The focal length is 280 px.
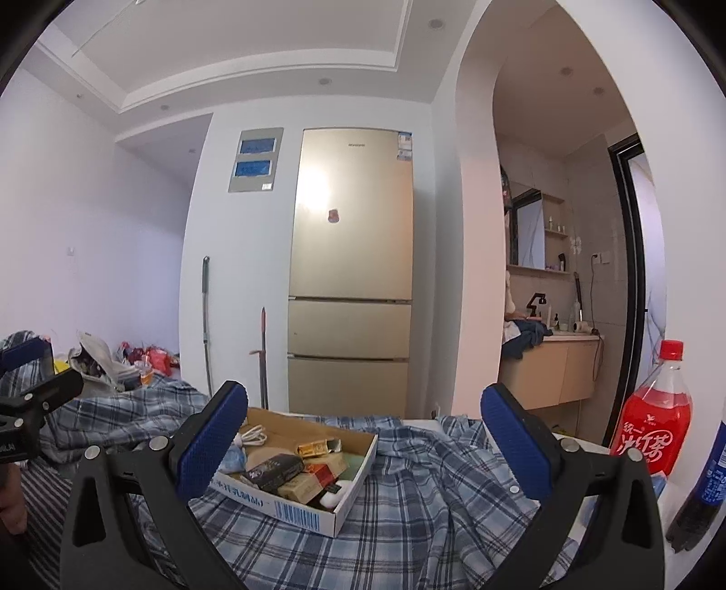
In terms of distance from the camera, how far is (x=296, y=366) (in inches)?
45.34

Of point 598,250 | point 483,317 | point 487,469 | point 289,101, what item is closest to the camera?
point 487,469

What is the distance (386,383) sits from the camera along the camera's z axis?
1156 mm

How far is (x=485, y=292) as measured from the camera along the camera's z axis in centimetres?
125.1

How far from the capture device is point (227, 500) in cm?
23.2

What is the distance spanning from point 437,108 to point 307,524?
211.8cm

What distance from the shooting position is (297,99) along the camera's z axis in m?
1.642

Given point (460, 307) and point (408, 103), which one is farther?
point (408, 103)

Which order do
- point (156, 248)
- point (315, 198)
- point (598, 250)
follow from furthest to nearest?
point (156, 248) → point (598, 250) → point (315, 198)

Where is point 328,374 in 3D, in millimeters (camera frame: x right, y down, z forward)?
(-142, 301, 1153)

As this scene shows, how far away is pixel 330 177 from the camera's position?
3.761 ft

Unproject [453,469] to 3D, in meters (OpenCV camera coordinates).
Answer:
(0.113, 0.206, 0.286)

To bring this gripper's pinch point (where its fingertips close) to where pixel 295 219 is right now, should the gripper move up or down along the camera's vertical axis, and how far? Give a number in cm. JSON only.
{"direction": "up", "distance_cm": 39.7}

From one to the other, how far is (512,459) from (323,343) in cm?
110.9

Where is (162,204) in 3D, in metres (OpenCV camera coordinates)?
(-2.487, -1.224, 2.662)

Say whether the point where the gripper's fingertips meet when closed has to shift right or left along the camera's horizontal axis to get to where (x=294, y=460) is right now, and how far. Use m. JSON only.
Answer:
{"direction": "left", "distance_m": 0.077}

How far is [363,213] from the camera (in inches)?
45.41

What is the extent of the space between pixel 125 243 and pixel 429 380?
10.750 ft

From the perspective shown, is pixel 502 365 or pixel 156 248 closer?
pixel 502 365

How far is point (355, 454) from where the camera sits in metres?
0.375

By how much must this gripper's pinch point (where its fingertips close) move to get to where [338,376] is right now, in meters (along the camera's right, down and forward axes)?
(-0.101, 0.272, 1.024)

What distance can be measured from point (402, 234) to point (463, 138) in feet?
2.305

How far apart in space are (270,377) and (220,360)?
36.4 cm

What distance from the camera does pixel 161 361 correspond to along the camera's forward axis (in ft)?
7.761

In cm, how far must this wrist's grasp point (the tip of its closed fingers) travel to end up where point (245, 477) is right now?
22.9

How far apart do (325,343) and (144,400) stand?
2.696 ft

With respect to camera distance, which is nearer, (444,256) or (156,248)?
(444,256)
